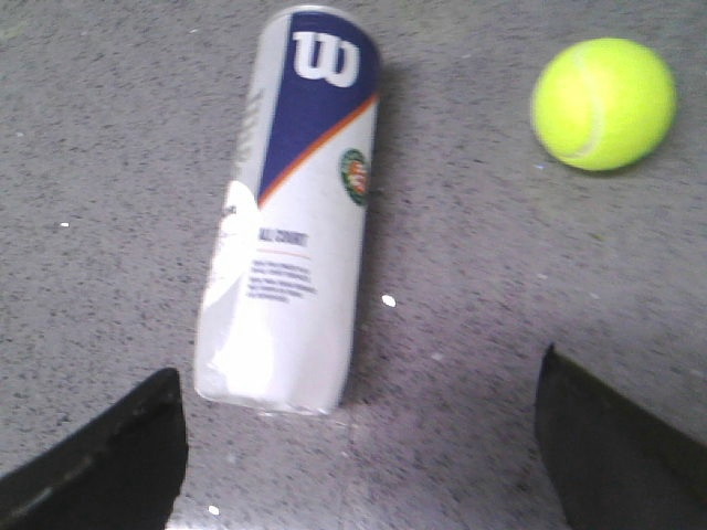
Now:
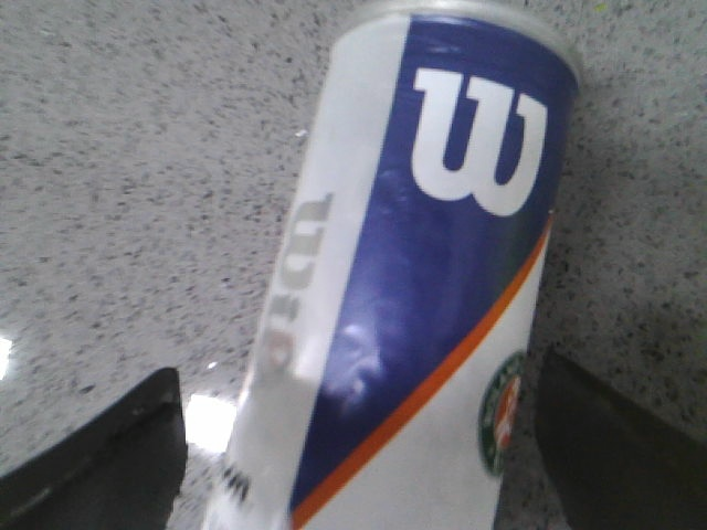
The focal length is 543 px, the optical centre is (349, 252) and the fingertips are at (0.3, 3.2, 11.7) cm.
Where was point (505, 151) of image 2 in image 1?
[337, 61]
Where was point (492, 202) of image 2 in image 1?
[334, 80]
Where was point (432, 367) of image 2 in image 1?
[311, 140]
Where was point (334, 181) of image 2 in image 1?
[263, 83]
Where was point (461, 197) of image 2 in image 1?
[318, 78]
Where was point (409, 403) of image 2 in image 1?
[302, 154]
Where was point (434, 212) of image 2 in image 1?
[307, 83]
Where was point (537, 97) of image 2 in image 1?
[352, 42]
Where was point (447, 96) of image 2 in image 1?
[309, 40]
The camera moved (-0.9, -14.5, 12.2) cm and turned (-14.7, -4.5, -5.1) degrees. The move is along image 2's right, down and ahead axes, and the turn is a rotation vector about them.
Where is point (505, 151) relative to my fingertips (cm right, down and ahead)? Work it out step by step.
Match in image 1: (337, 61)
Lens distortion: small
With the camera's turn undone = (337, 61) rotated by (14.7, 4.5, 5.1) degrees = (407, -114)
Shift in y = -114 - 151 = -265 px
Pixels from centre = -114 - 252 = -366 px
Depth = (focal length * move down - pixels from centre * move ahead) / shift = (543 * (-14.5) - (-366) * 12.2) / (-265) = (-7873.5 - (-4465.2)) / (-265) = -3408.3 / (-265) = 12.9 cm
Right of the camera = (x - centre x) * depth / focal length = (505 - 349) * 12.9 / 543 = 3.7 cm
Down from the camera = (y - centre y) * depth / focal length = (151 - 252) * 12.9 / 543 = -2.4 cm
From the fingertips = (right, down, depth) - fingertips = (3.7, -2.4, 12.9) - (0.3, 3.2, 11.7) = (3.4, -5.6, 1.2) cm
Would closing now pinch that exact spot? no
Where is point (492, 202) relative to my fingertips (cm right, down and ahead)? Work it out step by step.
Match in image 1: (334, 80)
Lens distortion: small
With the camera's turn undone = (334, 80) rotated by (14.7, 4.5, 5.1) degrees = (402, -90)
Shift in y = -90 - 202 = -292 px
Pixels from centre = -90 - 252 = -342 px
Depth = (focal length * move down - pixels from centre * move ahead) / shift = (543 * (-14.5) - (-342) * 12.2) / (-292) = (-7873.5 - (-4172.4)) / (-292) = -3701.1 / (-292) = 12.7 cm
Right of the camera = (x - centre x) * depth / focal length = (492 - 349) * 12.7 / 543 = 3.3 cm
Down from the camera = (y - centre y) * depth / focal length = (202 - 252) * 12.7 / 543 = -1.2 cm
From the fingertips = (right, down, depth) - fingertips = (3.3, -1.2, 12.7) - (0.3, 3.2, 11.7) = (3.0, -4.4, 1.0) cm
Would closing now pinch that exact spot? no
